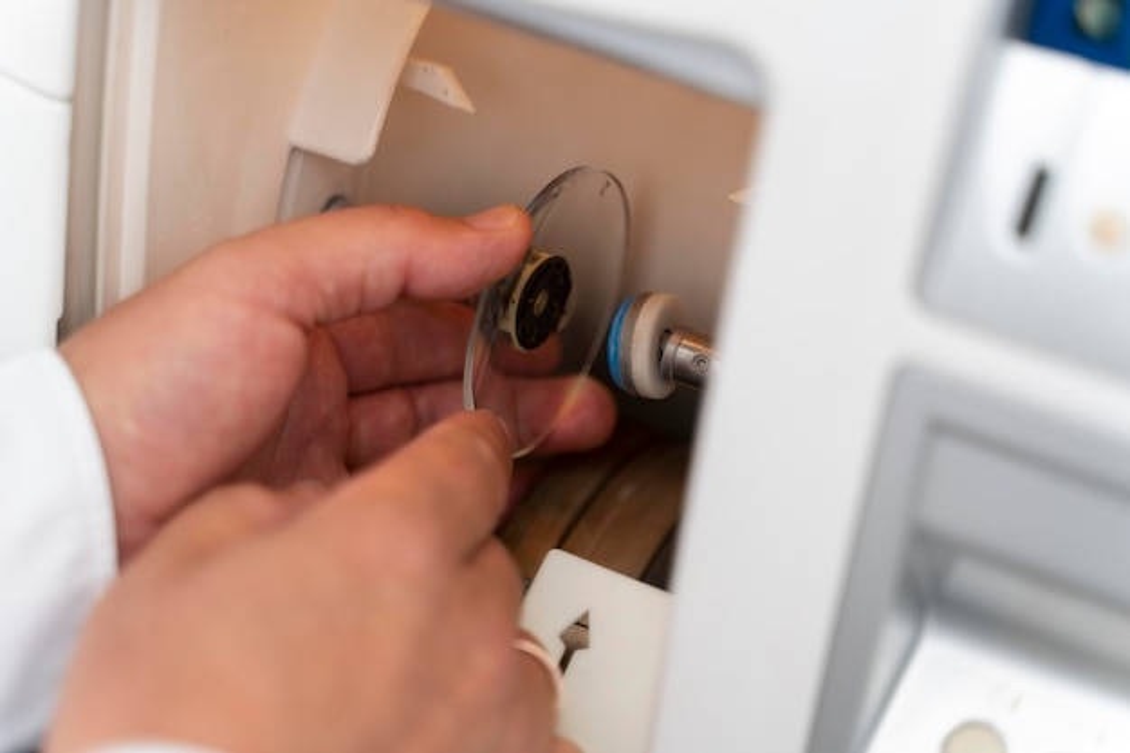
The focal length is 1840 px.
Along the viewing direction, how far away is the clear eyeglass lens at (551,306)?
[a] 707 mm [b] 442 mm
[b] 442 mm
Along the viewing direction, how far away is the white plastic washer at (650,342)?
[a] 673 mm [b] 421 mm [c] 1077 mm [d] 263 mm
[b] 421 mm
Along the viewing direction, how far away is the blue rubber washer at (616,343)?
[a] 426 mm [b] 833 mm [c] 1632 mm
[a] 426 mm
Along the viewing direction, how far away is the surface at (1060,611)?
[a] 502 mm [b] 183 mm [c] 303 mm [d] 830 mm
[c] 303 mm
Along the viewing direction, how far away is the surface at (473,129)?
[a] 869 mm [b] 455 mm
[b] 455 mm
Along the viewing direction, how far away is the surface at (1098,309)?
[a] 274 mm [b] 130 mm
[a] 274 mm
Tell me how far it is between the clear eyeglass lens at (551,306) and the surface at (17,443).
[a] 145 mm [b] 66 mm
[a] 145 mm
